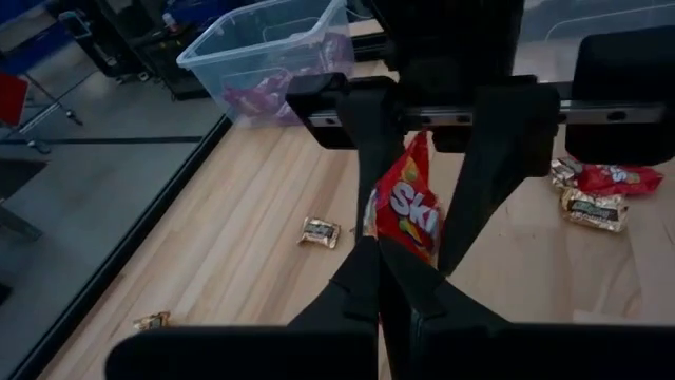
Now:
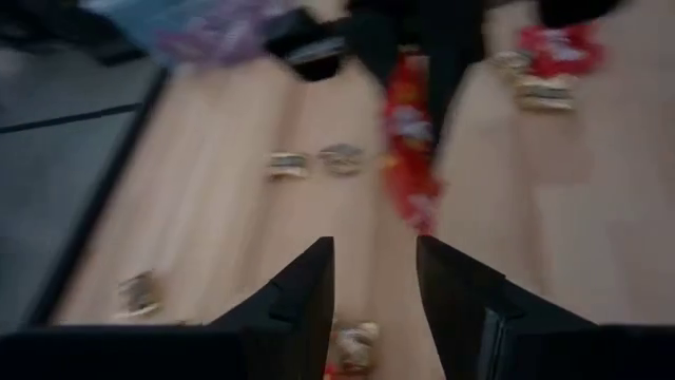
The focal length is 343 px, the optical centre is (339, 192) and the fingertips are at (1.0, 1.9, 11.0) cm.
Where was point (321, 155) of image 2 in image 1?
[352, 230]
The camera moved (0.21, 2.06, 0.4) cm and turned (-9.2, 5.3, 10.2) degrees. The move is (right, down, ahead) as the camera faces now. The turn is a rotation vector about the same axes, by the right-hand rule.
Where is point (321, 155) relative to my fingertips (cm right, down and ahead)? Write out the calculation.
Same point in image 1: (352, 230)
Lens distortion: small
With the camera's turn undone = (352, 230) rotated by (9.2, -5.3, -10.2) degrees = (322, 175)
Disparity in y = 175 - 155 = 20 px
Pixels from centre = 175 - 192 = -17 px
Depth = (focal length * move down - pixels from centre * move ahead) / disparity = (343 * 2.06 - (-17) * 0.4) / 20 = (706.58 - (-6.8)) / 20 = 713.38 / 20 = 35.7 cm
Right of the camera = (x - centre x) * depth / focal length = (321 - 339) * 35.7 / 343 = -1.9 cm
Down from the camera = (y - centre y) * depth / focal length = (155 - 192) * 35.7 / 343 = -3.9 cm
Offset = (right, down, depth) - fingertips = (-1.9, -3.9, 35.7) - (1.0, 1.9, 11.0) = (-2.9, -5.8, 24.7) cm
Between the fingers? no
